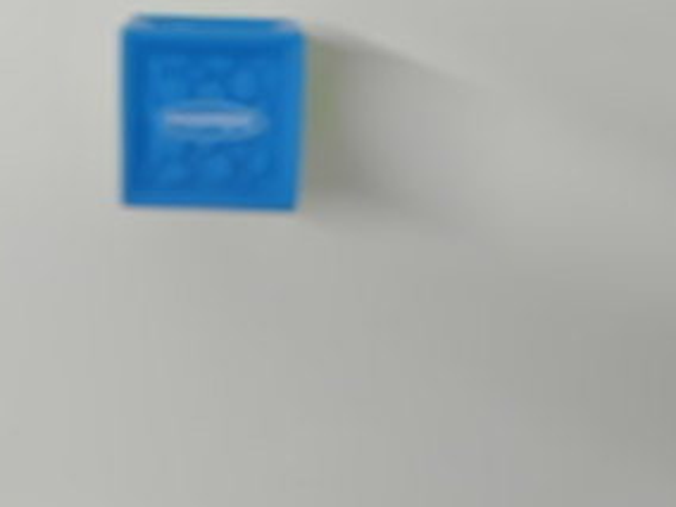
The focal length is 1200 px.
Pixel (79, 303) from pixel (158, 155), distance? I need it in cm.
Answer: 13.3 cm
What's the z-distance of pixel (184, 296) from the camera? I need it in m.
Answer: 0.470 m
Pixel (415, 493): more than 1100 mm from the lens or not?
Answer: No
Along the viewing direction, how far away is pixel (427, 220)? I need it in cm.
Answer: 47.1 cm
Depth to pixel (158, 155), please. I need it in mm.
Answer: 354 mm
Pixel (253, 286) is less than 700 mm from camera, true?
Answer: Yes
